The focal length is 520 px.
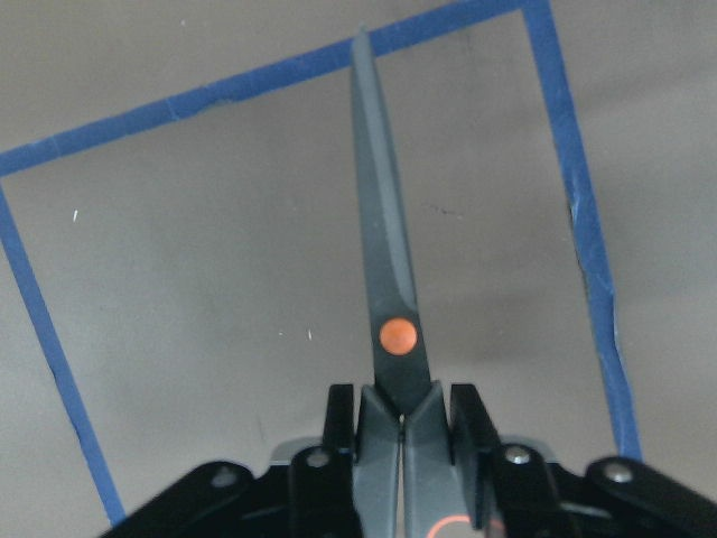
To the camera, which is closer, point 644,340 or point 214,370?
point 644,340

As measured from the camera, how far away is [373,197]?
0.465ft

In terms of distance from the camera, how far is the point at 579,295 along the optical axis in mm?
209

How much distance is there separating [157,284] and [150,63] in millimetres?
91

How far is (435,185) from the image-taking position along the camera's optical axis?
0.21 m

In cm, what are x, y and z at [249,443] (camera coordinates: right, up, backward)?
(-5.4, -7.9, -23.6)

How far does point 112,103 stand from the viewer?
0.707 ft

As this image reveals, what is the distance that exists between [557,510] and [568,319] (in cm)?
13.1

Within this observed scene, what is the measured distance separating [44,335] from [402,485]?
0.19 m

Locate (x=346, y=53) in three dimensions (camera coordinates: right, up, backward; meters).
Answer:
(-0.008, 0.083, -0.202)

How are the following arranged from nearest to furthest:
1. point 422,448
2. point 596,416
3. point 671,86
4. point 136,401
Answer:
point 422,448, point 671,86, point 596,416, point 136,401

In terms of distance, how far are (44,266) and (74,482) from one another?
105mm

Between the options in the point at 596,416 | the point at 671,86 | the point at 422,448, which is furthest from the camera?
the point at 596,416

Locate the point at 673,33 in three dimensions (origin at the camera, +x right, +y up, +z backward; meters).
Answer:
(0.111, 0.085, -0.188)

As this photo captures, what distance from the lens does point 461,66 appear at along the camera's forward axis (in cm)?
19.8

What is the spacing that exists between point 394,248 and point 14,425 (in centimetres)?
22.1

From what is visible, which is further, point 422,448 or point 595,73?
point 595,73

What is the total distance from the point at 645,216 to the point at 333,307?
5.04 inches

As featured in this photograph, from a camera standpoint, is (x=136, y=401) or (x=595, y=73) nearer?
(x=595, y=73)

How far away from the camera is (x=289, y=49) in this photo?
20.4cm

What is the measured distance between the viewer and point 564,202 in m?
0.20

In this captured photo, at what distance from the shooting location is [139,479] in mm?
246

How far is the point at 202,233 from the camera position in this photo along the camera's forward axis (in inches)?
8.71
